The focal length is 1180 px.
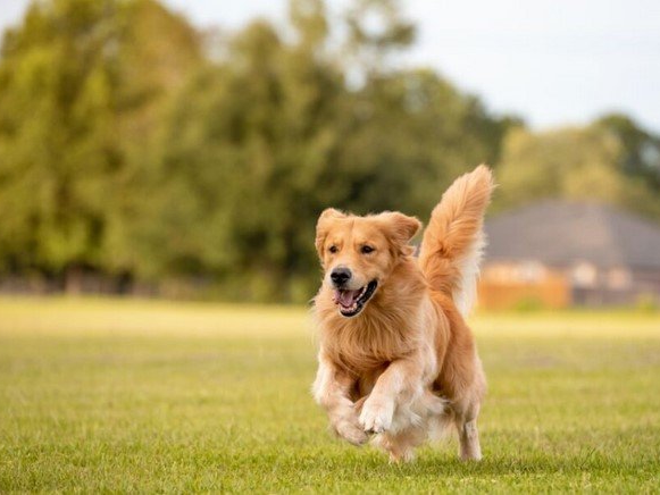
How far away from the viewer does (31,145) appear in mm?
67839

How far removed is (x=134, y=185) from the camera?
212ft

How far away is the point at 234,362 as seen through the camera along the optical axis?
18.7 metres

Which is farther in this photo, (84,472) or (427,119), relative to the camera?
(427,119)

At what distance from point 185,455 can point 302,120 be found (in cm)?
4673

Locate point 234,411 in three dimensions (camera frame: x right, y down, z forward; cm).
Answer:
(-94, 161, 1169)

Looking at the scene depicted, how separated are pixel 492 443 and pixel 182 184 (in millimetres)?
47612

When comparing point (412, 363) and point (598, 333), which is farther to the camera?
point (598, 333)

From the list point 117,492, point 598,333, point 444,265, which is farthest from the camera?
point 598,333

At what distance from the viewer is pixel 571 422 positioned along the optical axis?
10.9 meters

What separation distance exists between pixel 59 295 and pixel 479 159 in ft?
87.8

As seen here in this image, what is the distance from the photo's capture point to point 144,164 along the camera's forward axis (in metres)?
58.1

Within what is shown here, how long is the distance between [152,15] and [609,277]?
31891 mm

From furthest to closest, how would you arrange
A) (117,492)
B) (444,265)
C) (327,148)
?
(327,148), (444,265), (117,492)

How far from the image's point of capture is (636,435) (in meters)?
9.87

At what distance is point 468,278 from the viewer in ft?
32.1

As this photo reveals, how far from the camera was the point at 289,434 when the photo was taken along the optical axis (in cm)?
999

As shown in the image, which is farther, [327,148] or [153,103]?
[153,103]

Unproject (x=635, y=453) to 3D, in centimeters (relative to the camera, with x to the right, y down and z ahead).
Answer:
(224, 151, 863)

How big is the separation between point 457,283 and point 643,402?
4.18m

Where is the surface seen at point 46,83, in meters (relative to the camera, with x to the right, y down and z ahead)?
(-16.30, -9.43, 68.63)

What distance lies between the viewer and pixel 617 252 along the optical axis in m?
72.6

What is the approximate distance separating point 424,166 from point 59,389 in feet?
148
